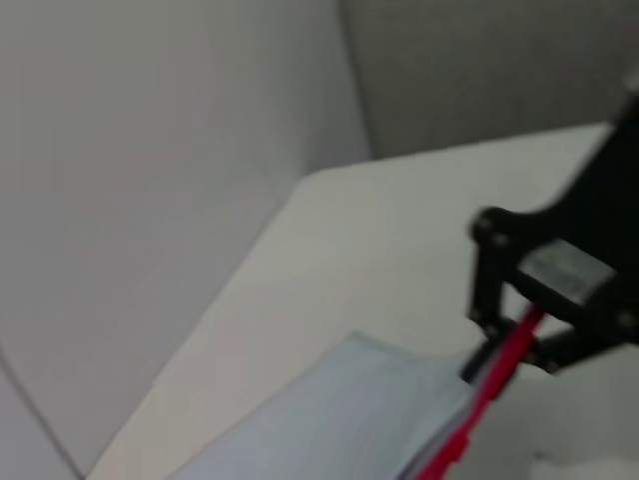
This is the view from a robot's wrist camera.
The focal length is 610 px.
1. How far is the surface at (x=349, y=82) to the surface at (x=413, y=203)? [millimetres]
About 401 millimetres.
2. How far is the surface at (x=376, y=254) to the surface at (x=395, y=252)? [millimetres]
About 19 millimetres.
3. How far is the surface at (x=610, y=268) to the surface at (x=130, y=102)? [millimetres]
About 401 millimetres.
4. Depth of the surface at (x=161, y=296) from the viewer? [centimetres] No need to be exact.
About 53 centimetres.
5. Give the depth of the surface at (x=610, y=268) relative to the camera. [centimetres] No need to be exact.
About 22 centimetres.
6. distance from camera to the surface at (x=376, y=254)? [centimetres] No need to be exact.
About 58 centimetres.
